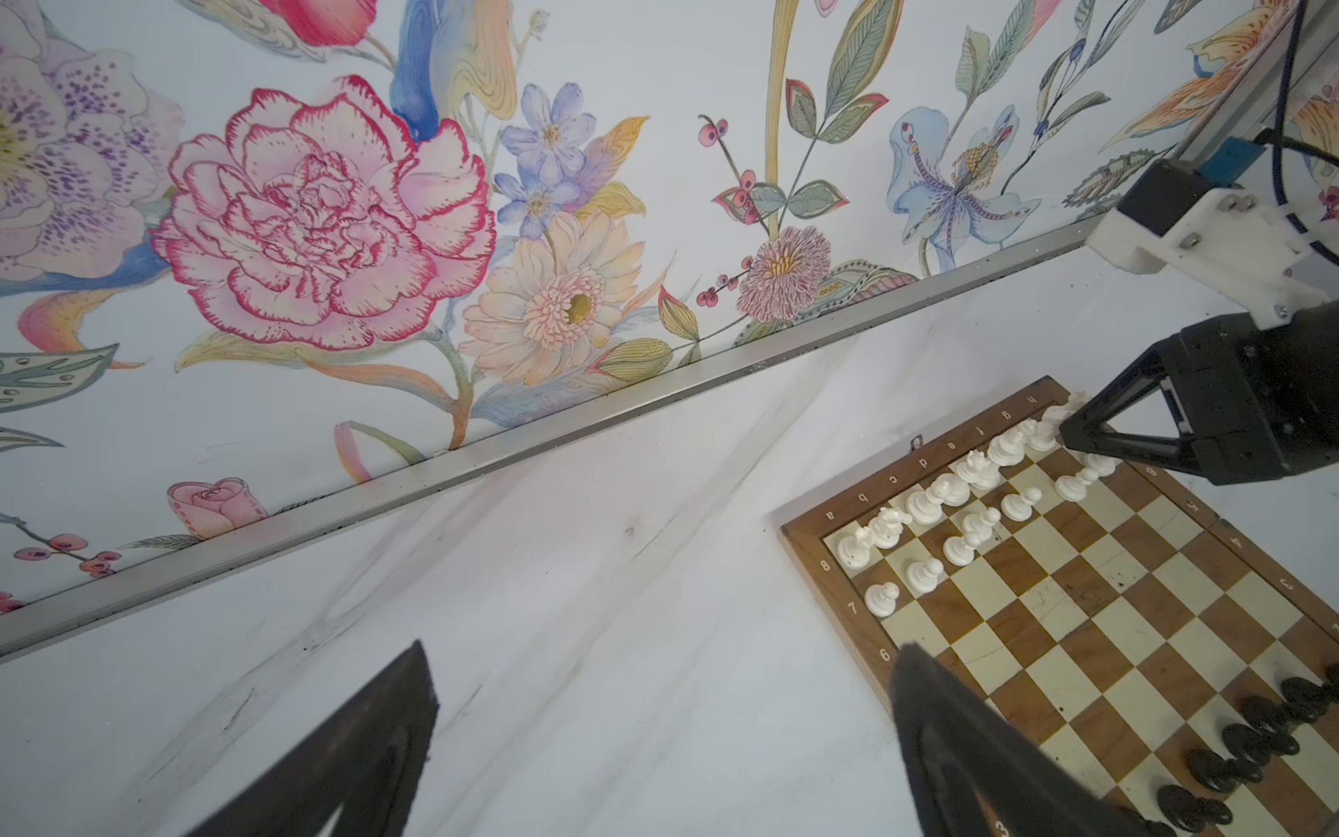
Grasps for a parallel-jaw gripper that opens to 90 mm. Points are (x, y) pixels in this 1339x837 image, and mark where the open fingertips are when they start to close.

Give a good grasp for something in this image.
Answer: [[900, 583], [946, 564]]

